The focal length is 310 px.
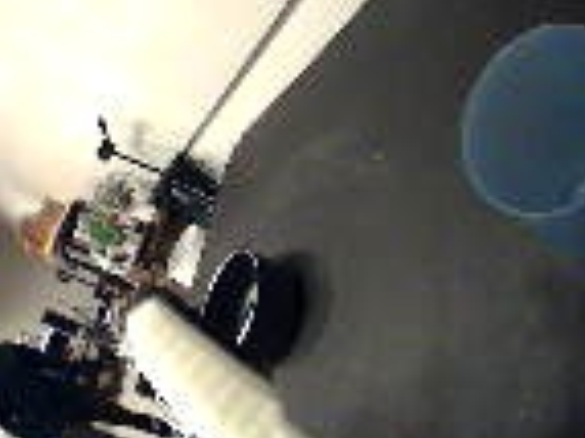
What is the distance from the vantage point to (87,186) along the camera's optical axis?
1901mm

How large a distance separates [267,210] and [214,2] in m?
0.568

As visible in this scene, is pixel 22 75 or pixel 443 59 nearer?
pixel 443 59

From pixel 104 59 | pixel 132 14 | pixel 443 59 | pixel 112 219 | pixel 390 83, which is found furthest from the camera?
pixel 112 219

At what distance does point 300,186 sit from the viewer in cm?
66.8

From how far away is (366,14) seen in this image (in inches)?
25.94

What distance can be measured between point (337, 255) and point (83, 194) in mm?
2244

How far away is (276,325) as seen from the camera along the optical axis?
47.8 centimetres

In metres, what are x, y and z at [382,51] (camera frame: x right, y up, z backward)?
(0.191, 0.304, -0.563)

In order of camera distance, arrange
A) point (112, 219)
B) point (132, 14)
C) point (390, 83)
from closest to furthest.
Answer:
1. point (390, 83)
2. point (132, 14)
3. point (112, 219)

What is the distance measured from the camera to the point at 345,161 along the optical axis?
1.859ft

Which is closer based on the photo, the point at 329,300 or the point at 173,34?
the point at 329,300

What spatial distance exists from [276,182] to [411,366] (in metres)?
0.533

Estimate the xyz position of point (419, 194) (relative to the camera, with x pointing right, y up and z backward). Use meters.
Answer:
(0.159, 0.024, -0.405)

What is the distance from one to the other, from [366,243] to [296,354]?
188 millimetres

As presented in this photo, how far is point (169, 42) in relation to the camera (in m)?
0.819

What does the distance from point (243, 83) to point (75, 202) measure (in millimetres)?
2003

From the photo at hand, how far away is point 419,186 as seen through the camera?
40.9cm

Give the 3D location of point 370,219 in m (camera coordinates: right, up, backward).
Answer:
(0.110, -0.003, -0.469)

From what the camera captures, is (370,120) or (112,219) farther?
(112,219)

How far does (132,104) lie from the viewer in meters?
1.100

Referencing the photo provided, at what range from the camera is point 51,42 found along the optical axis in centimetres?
81.0

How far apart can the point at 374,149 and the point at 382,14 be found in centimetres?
33.1
